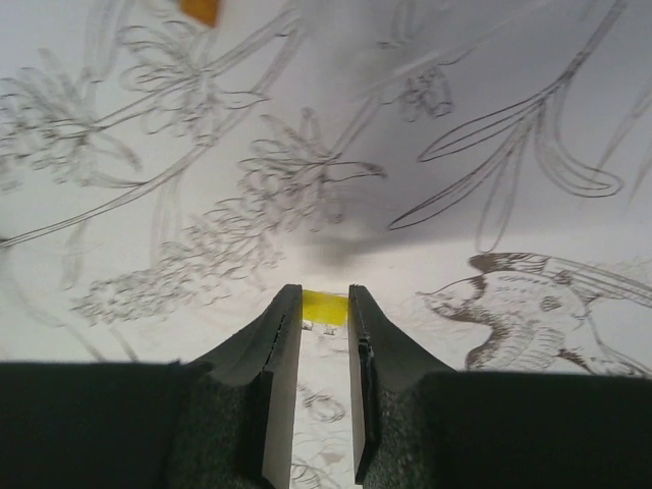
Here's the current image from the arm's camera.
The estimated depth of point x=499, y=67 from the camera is 13 centimetres.
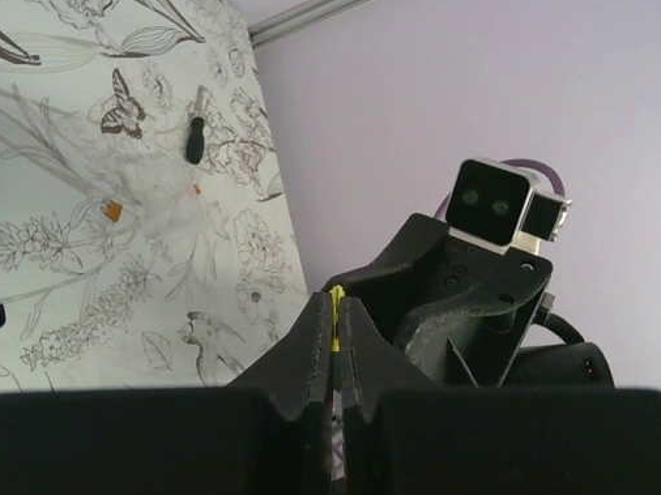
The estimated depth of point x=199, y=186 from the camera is 64 centimetres.
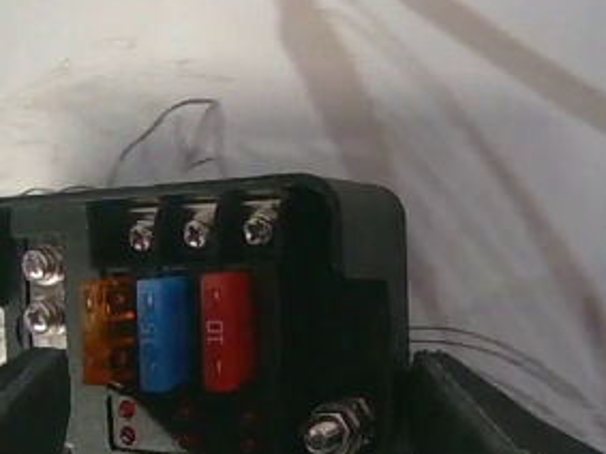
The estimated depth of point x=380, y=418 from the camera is 14 centimetres.
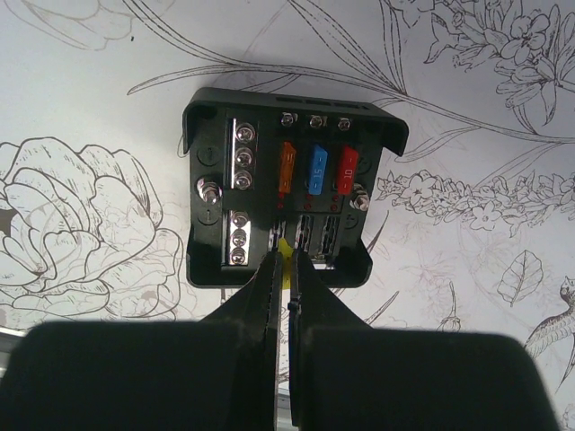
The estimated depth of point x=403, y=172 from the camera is 19 centimetres.
